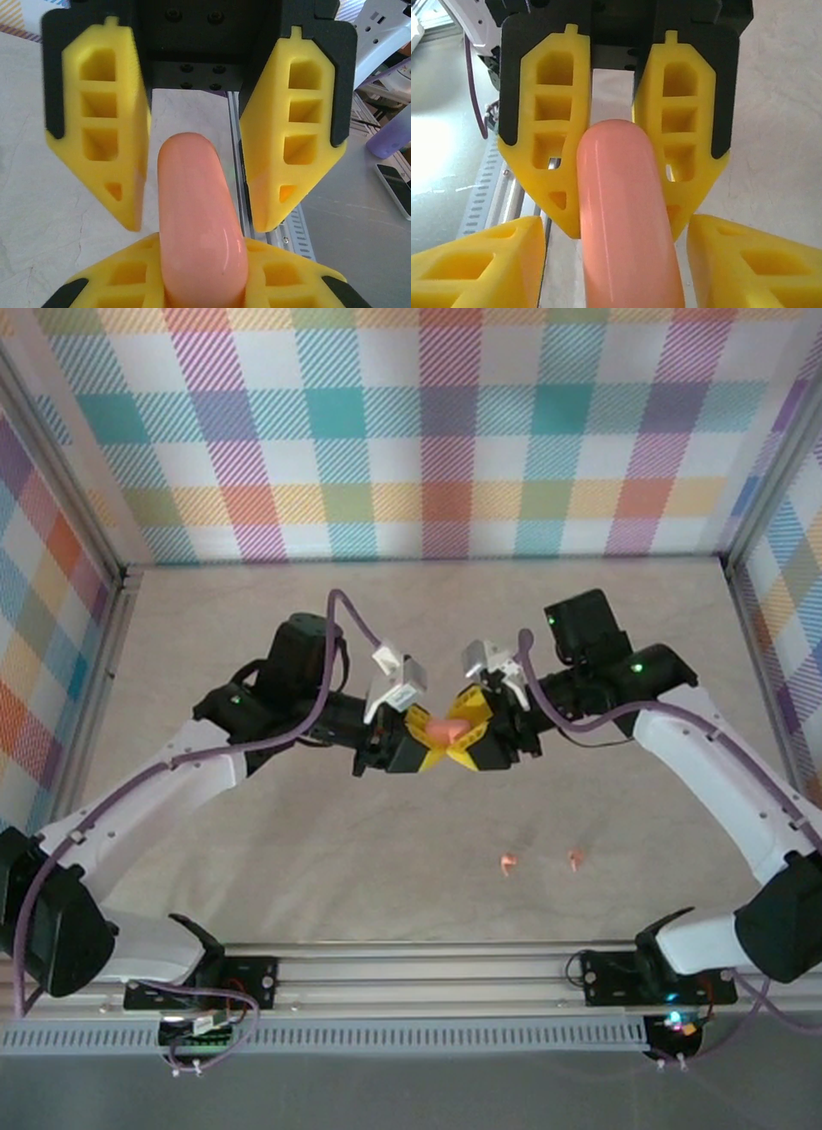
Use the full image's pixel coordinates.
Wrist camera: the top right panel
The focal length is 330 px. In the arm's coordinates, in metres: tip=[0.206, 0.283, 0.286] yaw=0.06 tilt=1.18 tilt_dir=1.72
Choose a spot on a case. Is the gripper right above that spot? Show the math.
Case: pixel (622, 184)
Where the gripper would land: (615, 233)
Offset right in the image ~ 0.007 m
Offset up in the image ~ 0.004 m
Image right, in the arm's axes = (cos(yaw), sin(yaw)) = (cos(0.06), sin(0.06)) = (0.998, 0.060)
Image up, in the arm's axes = (-sin(yaw), cos(yaw)) = (-0.060, 0.998)
Move = offset right * image right + offset up * image up = 0.007 * (0.998, 0.060) + 0.004 * (-0.060, 0.998) = (0.007, 0.004) m
Target = tip + move = (0.206, 0.283) + (0.007, 0.004) = (0.213, 0.287) m
Distance to move = sqrt(0.007**2 + 0.004**2) = 0.008 m
Lined up (within 0.02 m)? 0.008 < 0.02, so yes
